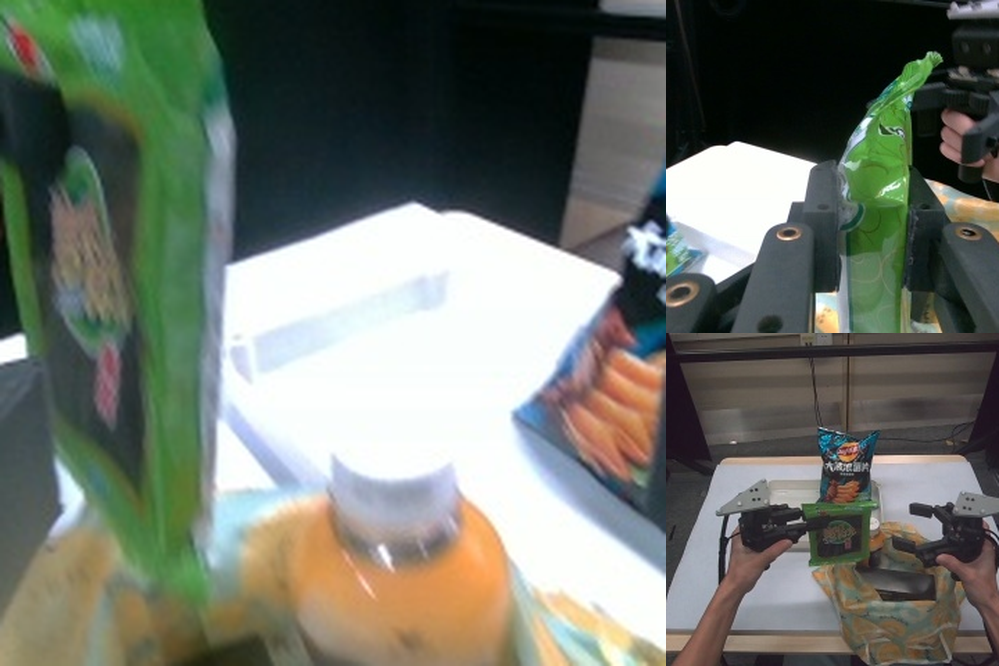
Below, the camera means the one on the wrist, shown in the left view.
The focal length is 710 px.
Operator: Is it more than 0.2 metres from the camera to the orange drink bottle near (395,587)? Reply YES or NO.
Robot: NO
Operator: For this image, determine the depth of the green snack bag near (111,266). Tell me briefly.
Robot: Looks like 0.159 metres.
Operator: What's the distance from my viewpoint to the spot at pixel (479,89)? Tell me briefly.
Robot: About 1.413 metres.
